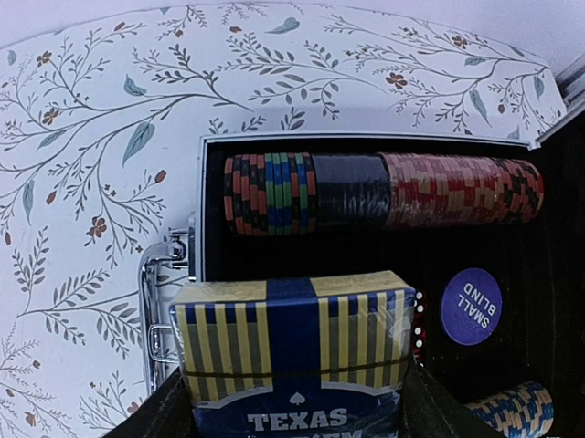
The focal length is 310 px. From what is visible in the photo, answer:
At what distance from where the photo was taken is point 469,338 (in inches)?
6.06

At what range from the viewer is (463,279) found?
161 mm

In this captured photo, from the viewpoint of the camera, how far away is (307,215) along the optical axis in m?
0.133

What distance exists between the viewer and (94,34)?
0.195 metres

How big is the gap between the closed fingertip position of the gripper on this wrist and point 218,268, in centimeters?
6.0

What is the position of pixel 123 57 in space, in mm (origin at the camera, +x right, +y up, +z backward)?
(-129, 122, -190)

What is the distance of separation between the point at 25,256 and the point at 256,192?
0.562 ft

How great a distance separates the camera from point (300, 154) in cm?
13.9

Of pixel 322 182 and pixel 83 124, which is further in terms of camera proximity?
pixel 83 124

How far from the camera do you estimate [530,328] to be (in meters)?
0.145

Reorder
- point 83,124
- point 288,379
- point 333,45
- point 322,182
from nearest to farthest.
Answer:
point 288,379, point 322,182, point 83,124, point 333,45

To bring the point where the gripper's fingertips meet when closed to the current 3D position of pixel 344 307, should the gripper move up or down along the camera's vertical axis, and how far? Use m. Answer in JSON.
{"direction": "up", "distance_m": 0.030}

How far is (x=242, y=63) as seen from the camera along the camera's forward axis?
0.635 feet

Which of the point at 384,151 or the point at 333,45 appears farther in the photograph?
the point at 333,45

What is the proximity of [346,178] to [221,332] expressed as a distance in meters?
0.087

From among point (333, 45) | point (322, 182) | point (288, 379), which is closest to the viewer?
point (288, 379)

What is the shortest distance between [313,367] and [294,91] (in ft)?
0.550

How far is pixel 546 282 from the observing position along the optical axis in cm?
14.0

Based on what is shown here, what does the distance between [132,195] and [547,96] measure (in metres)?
0.360

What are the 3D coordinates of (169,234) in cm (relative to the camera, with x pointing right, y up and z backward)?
(-7.0, -0.9, -16.6)

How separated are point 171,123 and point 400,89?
15.6cm

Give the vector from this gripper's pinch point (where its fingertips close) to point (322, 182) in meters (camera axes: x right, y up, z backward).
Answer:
(0.011, 0.067, -0.039)

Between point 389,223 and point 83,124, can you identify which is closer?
point 389,223

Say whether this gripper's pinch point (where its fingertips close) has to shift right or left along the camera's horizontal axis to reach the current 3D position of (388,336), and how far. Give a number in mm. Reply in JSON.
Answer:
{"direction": "right", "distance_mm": 23}

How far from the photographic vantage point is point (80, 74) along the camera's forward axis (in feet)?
0.609

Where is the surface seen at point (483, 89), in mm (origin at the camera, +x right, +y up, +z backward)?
(153, 104, -207)

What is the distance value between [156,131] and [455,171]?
0.174m
